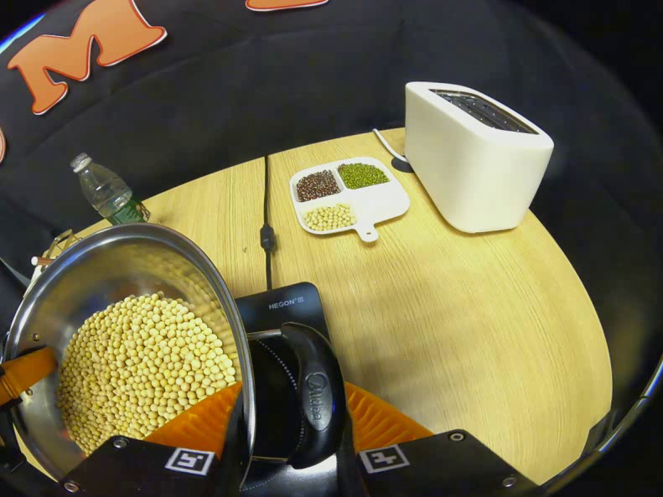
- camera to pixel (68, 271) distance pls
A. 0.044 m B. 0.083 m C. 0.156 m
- C
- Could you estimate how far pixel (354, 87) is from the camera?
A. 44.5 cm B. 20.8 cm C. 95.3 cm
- A
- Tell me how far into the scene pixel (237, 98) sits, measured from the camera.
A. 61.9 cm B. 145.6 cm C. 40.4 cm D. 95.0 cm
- C
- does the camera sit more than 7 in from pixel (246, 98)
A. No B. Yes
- B
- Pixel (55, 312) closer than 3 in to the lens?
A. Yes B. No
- B
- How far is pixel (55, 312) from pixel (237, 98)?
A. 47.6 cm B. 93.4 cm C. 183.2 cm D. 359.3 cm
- A
